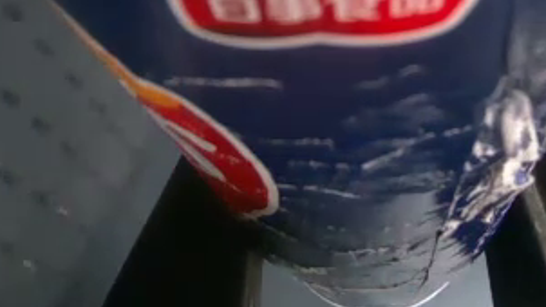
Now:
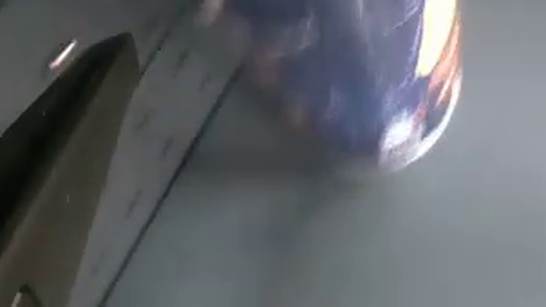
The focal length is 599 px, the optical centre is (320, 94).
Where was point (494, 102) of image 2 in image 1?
hidden
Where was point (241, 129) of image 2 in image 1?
[153, 186]
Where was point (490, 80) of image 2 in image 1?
hidden
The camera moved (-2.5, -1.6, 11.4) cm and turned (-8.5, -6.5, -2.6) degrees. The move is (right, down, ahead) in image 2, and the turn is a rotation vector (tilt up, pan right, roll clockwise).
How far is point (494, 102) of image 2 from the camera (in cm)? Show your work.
Same point in image 1: hidden, so can't triangulate
Depth ≈ 21.9 cm
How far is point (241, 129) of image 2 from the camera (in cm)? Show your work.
Same point in image 1: (153, 186)
Lens distortion: small
With the camera's turn undone = (153, 186) rotated by (8.5, 6.5, 2.6) degrees = (224, 89)
Shift in y = 89 − 129 = -40 px
Pixels from centre = 89 − 94 = -5 px
Depth = (focal length × move down − pixels from centre × move ahead) ÷ shift = (599 × (-1.6) − (-5) × 11.4) ÷ (-40) = (-958.4 − (-57)) ÷ (-40) = -901.4 ÷ (-40) = 22.5 cm
